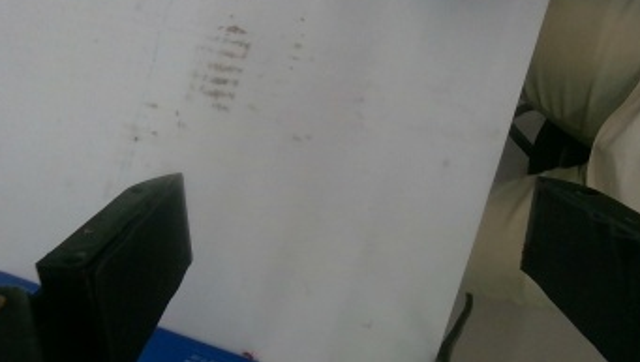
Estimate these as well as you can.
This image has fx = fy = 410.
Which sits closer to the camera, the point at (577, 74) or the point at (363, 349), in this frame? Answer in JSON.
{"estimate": "point at (363, 349)"}
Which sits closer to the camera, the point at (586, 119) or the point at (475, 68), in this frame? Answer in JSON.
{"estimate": "point at (475, 68)"}
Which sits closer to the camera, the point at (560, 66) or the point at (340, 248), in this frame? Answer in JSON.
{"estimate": "point at (340, 248)"}
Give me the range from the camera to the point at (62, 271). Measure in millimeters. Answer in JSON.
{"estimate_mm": 60}
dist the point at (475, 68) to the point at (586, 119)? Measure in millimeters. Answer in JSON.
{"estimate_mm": 231}
